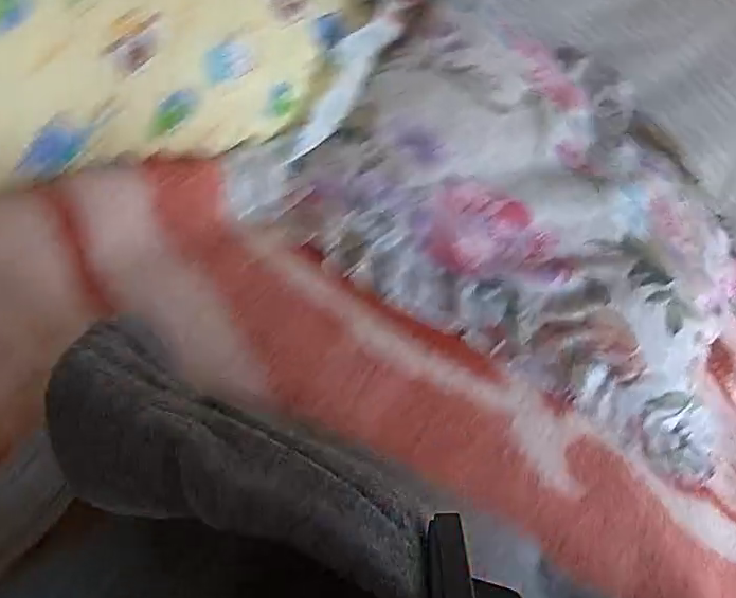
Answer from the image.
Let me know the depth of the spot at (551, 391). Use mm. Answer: 426 millimeters.
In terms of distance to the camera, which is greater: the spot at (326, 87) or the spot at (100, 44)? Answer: The spot at (326, 87).
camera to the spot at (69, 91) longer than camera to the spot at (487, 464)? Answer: Nope.
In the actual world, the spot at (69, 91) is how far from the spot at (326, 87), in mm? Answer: 174 millimeters.
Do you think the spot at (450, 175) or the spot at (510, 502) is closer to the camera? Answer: The spot at (510, 502).
